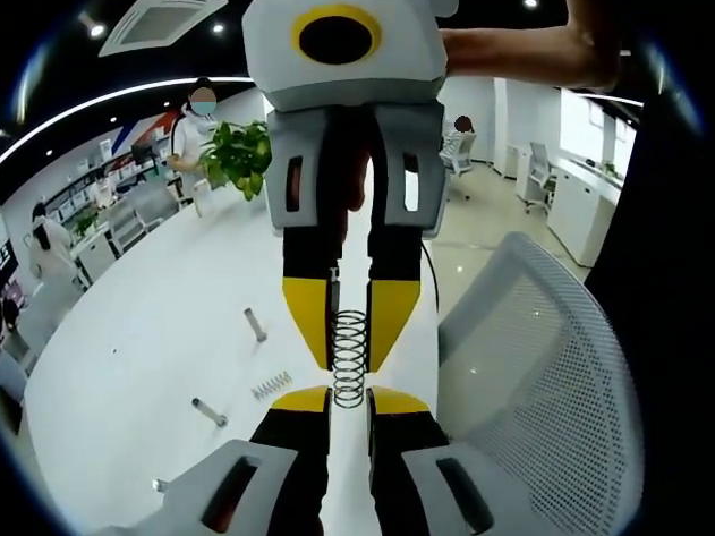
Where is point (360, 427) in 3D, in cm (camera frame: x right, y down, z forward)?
(0.4, 16.6, 21.1)

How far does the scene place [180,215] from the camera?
36.37 inches

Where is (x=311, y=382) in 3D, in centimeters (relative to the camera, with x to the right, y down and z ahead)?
(-5.5, 13.6, 26.0)

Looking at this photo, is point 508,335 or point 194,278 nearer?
point 508,335

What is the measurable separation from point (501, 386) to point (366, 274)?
0.28 metres

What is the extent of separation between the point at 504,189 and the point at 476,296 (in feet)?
12.99

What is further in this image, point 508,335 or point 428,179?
point 508,335

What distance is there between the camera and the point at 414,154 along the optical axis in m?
0.09

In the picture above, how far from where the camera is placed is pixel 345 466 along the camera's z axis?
175 mm

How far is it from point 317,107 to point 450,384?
0.33 metres

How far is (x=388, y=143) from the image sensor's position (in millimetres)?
93

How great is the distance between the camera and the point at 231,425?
207mm

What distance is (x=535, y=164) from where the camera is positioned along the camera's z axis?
2157 mm

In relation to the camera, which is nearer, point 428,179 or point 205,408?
point 428,179

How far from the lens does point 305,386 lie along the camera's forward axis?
10.02 inches

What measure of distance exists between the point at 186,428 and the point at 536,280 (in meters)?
0.44

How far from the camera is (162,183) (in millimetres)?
1687

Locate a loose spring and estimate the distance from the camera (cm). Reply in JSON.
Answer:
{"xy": [270, 386], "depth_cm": 25.3}
